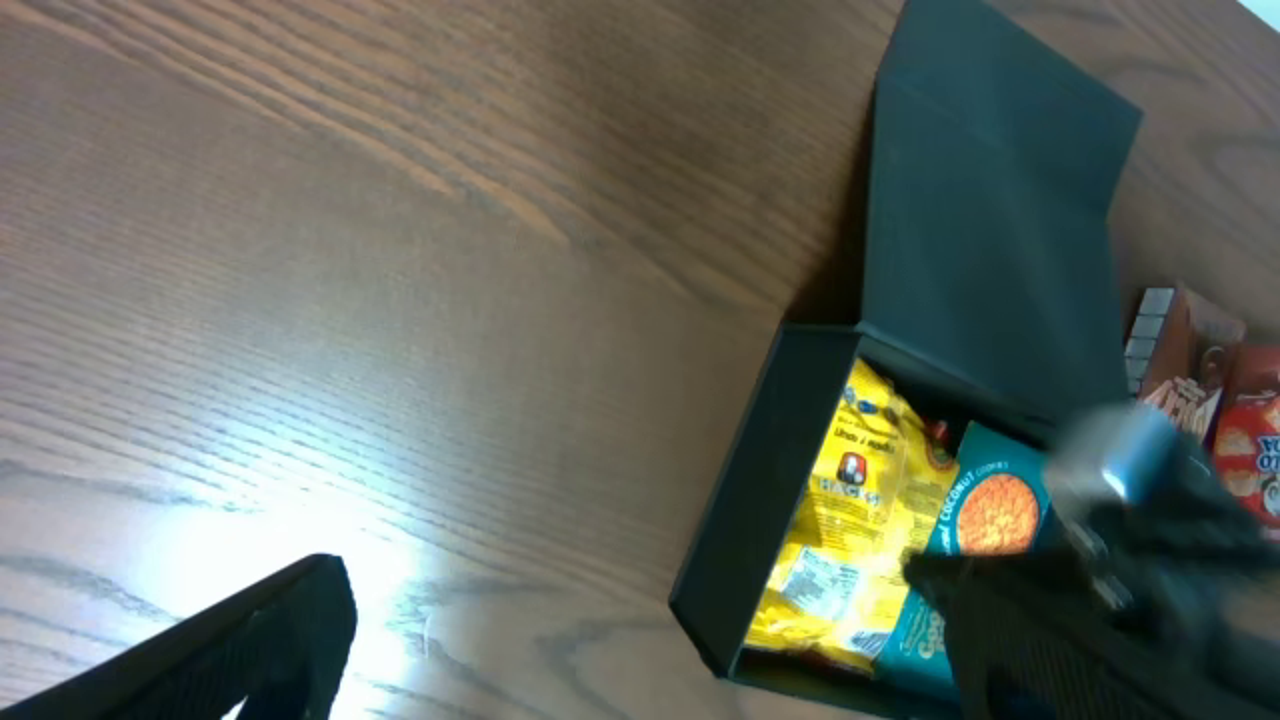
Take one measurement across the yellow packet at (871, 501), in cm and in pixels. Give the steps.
Actual size: about 14.7 cm
Opposite edges: (813, 649), (909, 406)
Size in pixels = sqrt((909 - 813)^2 + (649 - 406)^2) = 261 px
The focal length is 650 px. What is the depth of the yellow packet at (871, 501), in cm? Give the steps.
Depth = focal length * actual size / size in pixels = 650 * 14.7 / 261 = 36.6 cm
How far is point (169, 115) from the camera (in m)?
0.298
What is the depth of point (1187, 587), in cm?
19.6
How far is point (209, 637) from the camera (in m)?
0.068
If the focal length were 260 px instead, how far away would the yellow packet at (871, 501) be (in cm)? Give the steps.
Depth = focal length * actual size / size in pixels = 260 * 14.7 / 261 = 14.6 cm
